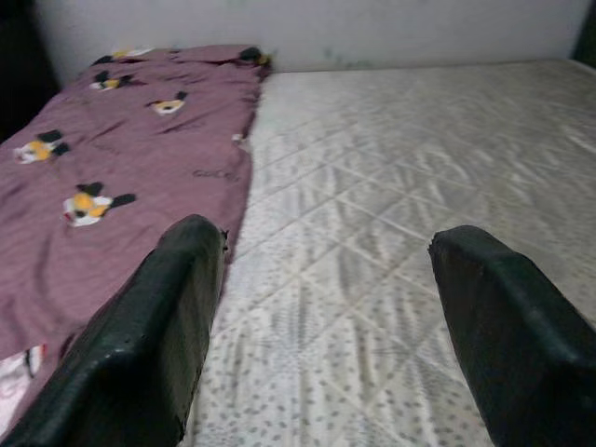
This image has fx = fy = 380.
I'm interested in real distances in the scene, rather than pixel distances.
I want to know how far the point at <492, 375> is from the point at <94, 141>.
101.8 centimeters

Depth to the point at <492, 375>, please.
7.5 centimeters

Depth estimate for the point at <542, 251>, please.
59.1 centimeters

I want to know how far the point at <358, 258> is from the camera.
59.4 centimeters

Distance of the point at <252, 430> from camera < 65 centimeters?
Yes

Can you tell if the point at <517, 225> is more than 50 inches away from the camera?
No

